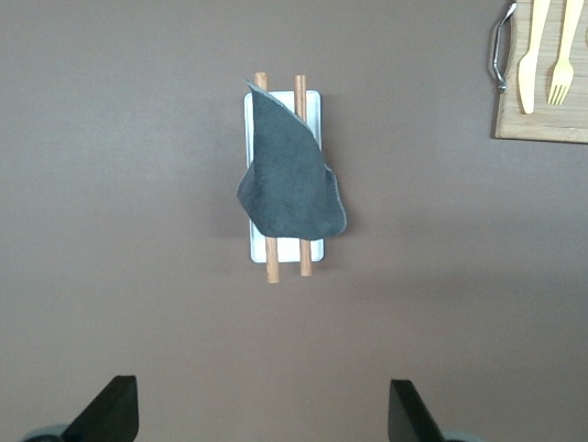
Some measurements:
the spot at (x=250, y=302) observed depth	643 mm.
measured depth of the spot at (x=213, y=333)	649 mm.
the spot at (x=98, y=424) z distance from camera	117 mm.
